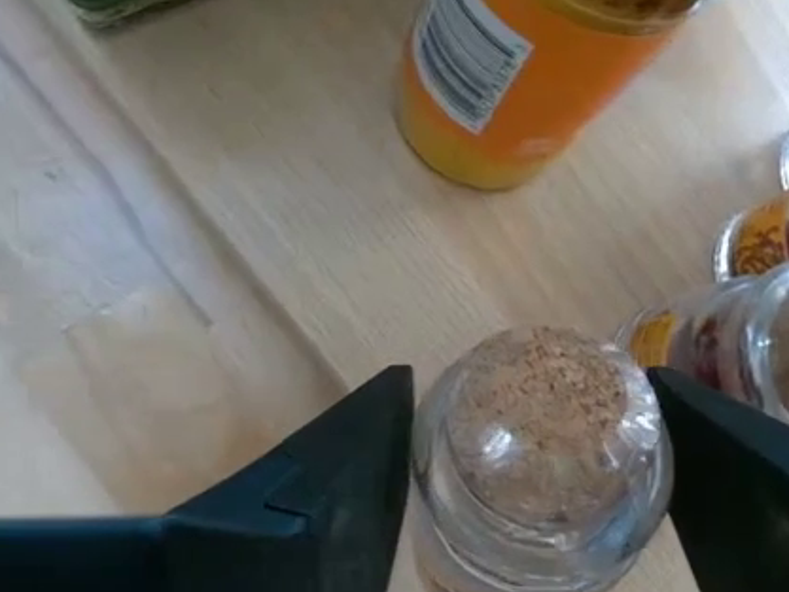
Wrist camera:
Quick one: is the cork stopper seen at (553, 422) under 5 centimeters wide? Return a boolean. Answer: true
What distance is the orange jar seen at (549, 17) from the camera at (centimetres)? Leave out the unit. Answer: 12.3
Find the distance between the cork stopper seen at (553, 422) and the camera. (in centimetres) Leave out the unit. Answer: 8.2
